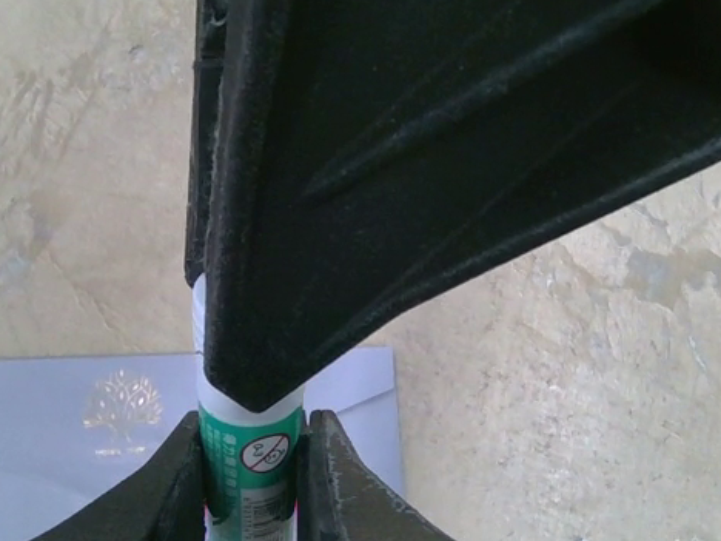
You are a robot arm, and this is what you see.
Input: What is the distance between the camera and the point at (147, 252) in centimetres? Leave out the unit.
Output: 28.2
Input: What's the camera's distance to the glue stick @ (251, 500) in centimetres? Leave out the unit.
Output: 12.7
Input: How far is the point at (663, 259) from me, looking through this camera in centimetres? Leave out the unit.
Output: 31.3
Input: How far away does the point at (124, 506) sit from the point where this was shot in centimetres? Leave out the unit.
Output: 8.8
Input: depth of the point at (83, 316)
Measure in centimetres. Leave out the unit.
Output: 26.8
